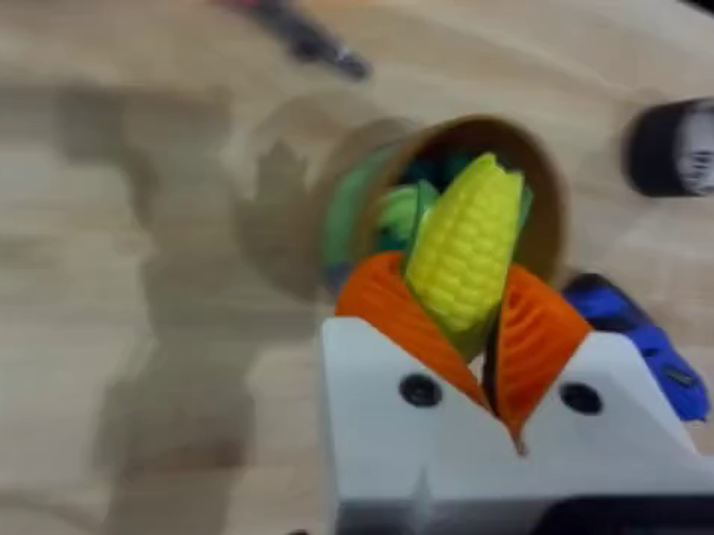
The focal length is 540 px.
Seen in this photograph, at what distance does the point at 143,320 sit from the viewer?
32.6cm

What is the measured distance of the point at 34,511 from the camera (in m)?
0.296

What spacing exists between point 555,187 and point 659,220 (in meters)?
0.252

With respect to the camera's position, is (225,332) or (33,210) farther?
(225,332)

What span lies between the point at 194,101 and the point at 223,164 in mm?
43

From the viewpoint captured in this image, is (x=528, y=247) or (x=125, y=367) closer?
(x=125, y=367)

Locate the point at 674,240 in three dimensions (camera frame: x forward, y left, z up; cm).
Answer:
(56.9, -31.3, 2.7)

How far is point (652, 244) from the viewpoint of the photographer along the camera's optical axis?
1.815ft

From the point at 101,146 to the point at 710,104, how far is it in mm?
549

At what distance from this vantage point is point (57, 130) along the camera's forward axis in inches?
11.89

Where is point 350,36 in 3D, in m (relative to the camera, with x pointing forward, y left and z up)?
(0.395, 0.005, 0.167)

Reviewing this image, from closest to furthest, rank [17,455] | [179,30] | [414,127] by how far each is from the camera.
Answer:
[17,455] → [179,30] → [414,127]

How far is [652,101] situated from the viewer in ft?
1.810

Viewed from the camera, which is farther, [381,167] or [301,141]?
[301,141]

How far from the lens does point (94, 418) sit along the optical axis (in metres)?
0.312

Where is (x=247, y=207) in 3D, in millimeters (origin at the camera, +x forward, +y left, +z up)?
(358, 73, 40)

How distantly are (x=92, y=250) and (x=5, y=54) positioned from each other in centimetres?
11.9

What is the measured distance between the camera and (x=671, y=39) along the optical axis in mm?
564

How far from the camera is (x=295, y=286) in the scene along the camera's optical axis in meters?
0.375

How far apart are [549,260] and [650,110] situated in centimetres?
28.8

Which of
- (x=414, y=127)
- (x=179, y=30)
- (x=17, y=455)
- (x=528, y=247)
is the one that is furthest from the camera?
(x=414, y=127)

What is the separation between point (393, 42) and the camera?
1.354ft

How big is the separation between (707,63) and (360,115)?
1.355ft
